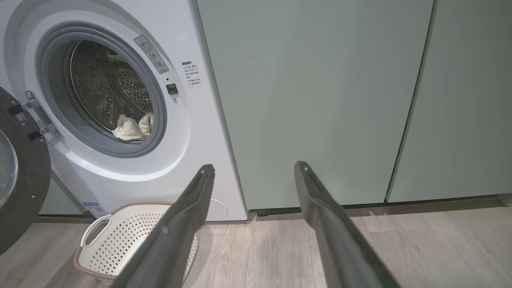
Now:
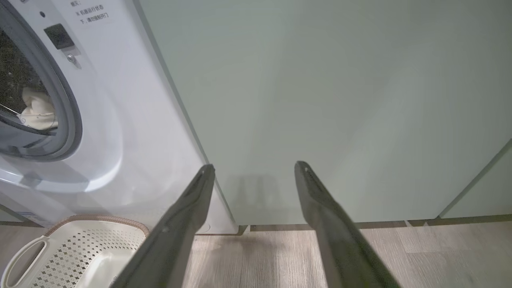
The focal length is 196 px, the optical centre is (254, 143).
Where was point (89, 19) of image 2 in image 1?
[192, 83]
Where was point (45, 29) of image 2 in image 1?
[166, 85]
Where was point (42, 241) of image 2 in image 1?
[108, 218]
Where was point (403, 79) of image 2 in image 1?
[327, 108]
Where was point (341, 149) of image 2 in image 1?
[306, 145]
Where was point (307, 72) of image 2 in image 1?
[282, 105]
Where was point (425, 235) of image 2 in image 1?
[384, 220]
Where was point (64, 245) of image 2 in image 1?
[120, 225]
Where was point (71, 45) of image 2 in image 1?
[176, 92]
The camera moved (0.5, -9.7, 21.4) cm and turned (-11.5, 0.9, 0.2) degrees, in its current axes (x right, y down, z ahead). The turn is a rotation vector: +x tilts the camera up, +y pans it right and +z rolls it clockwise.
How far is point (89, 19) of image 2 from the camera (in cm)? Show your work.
In image 1: (192, 83)
Lens distortion: too large to triangulate
Depth by eye ≈ 15.7 cm
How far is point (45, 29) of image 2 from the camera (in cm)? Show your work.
In image 1: (166, 85)
Lens distortion: too large to triangulate
Depth by eye ≈ 17.8 cm
